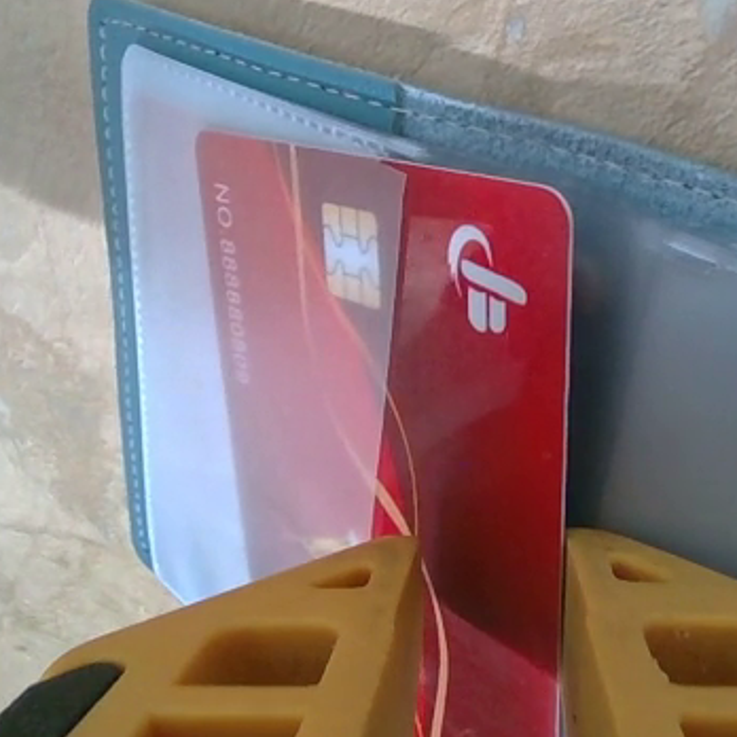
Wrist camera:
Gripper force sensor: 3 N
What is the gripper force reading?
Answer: The gripper force reading is 3 N.
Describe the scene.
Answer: A red card with a chip and a white logo is partly inside a clear pocket of a blue-green holder. The holder lies on a beige, stone-like surface. Two yellow-orange gripper fingers reach in from the bottom, on either side of the card's exposed part.
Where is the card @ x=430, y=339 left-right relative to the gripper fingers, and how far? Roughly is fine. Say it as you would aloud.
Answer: left by seven millimetres
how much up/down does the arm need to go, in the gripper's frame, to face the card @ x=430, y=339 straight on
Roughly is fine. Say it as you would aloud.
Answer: up by twenty-seven millimetres
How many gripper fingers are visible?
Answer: Two gripper fingers are visible.
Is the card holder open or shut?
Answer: The card holder is open, with its clear pockets showing.
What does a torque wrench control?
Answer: How tightly a fastener is turned.
